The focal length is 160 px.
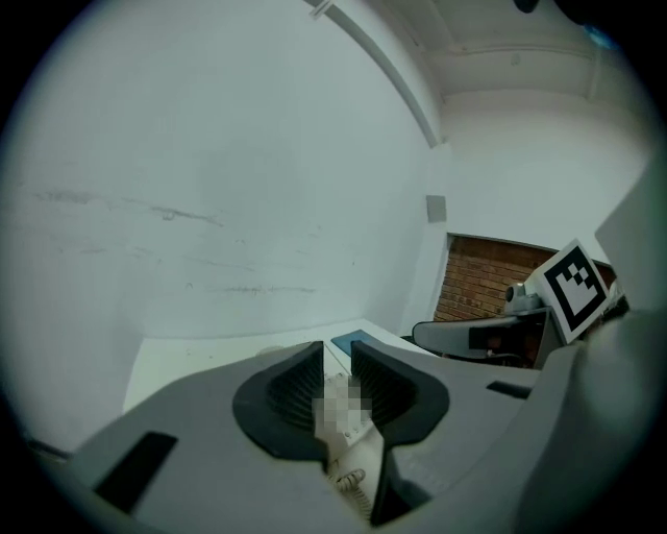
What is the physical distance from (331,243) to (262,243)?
0.241 m

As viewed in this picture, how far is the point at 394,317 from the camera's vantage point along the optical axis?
104.7cm

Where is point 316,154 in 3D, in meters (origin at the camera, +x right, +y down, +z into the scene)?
(-0.059, -0.351, 0.434)

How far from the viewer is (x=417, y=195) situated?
0.965 meters

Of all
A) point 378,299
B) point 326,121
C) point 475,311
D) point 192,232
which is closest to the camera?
point 192,232

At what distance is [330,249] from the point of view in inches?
21.64

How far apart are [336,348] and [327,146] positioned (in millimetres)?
657

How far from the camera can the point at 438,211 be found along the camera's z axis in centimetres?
109.3

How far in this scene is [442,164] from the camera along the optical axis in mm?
1035

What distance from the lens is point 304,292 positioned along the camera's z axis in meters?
0.510

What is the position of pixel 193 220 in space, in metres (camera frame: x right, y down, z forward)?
(-0.312, -0.100, 0.271)

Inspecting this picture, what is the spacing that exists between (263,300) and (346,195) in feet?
1.492

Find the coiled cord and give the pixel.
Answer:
(351, 483)

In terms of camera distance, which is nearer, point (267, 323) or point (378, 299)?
point (267, 323)

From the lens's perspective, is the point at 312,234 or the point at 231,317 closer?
the point at 231,317

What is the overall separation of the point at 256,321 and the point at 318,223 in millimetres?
353

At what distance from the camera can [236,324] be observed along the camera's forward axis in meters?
0.373

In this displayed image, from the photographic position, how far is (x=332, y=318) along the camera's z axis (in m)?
0.621
